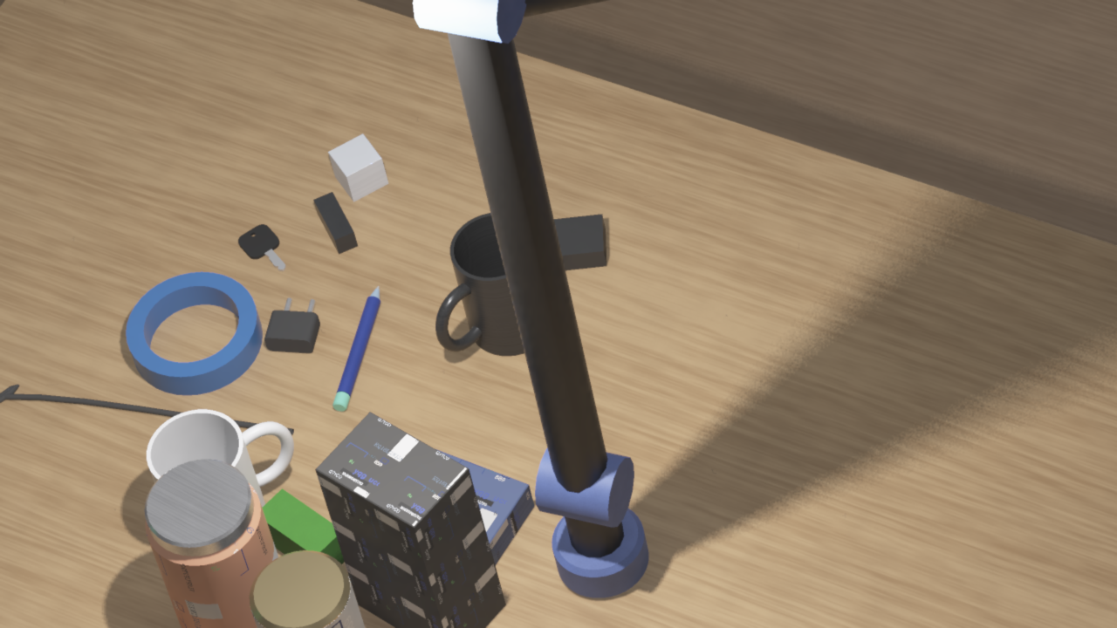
> Checking: how far is the key at pixel <261, 245> from my camera right now?
11.7 ft
> Where along the depth axis is the jar at pixel <208, 542>, counting from the camera?
10.6 ft
> From the camera, how far is the surface at <198, 599>?
10.7 ft
> Is the marker at pixel <357, 351> more than 5.4 ft from where the picture was taken? Return a boolean.
True
